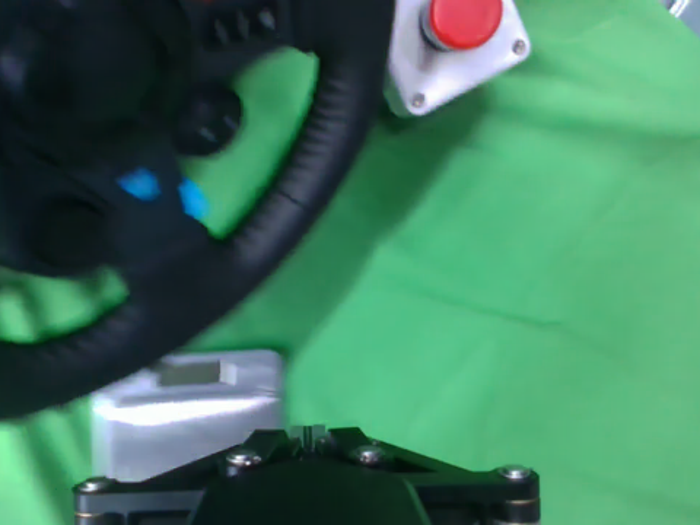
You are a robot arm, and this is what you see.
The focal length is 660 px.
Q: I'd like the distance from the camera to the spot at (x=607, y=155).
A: The camera is 398 mm from the spot at (x=607, y=155).
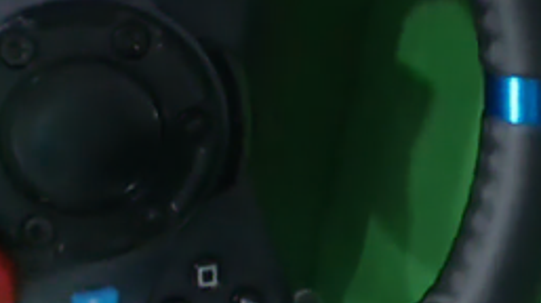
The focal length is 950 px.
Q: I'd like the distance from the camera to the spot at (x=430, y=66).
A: The camera is 364 mm from the spot at (x=430, y=66).
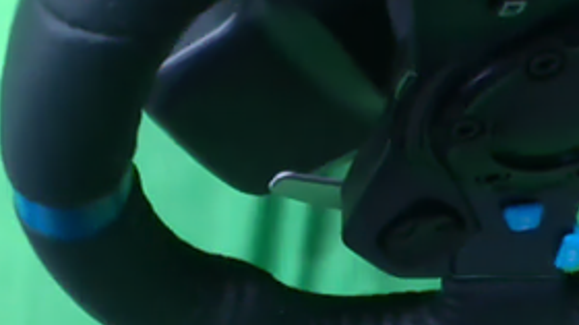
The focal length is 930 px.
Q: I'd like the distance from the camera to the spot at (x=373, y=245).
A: The camera is 281 mm from the spot at (x=373, y=245).
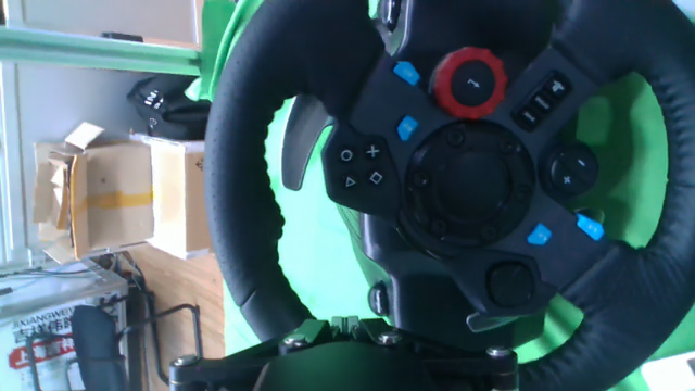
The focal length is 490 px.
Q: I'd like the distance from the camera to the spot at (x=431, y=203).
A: The camera is 262 mm from the spot at (x=431, y=203).
